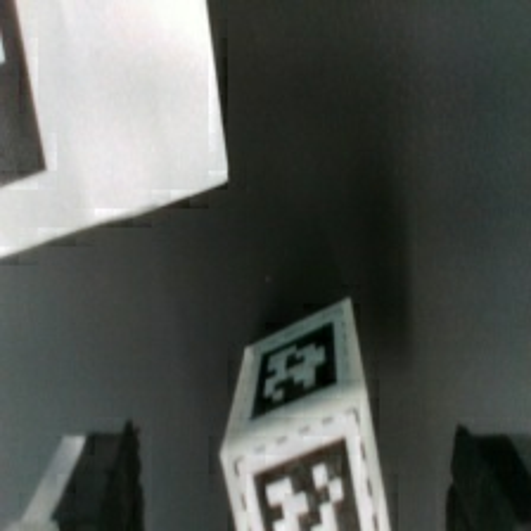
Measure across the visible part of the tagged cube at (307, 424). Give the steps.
Real span ~ 3.0 cm
Edge pixels: (225, 439), (368, 414)
Apparent span = sqrt((368 - 225)**2 + (439 - 414)**2) = 145 px
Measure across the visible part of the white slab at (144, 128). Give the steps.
Real span ~ 5.0 cm
Edge pixels: (41, 128), (221, 128)
Apparent span = 221 - 41 = 180 px
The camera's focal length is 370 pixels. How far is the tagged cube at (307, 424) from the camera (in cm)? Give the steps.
Distance from the camera = focal length * real span / apparent span = 370 * 3.0 / 145 = 7.7 cm
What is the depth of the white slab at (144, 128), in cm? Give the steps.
Distance from the camera = focal length * real span / apparent span = 370 * 5.0 / 180 = 10.3 cm
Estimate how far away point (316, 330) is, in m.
0.098
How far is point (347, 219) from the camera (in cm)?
10.0
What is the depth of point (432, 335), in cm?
10.2
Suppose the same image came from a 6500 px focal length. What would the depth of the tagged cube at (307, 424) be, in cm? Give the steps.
Distance from the camera = focal length * real span / apparent span = 6500 * 3.0 / 145 = 134.5 cm
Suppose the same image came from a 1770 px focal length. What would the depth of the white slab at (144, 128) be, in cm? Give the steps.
Distance from the camera = focal length * real span / apparent span = 1770 * 5.0 / 180 = 49.2 cm
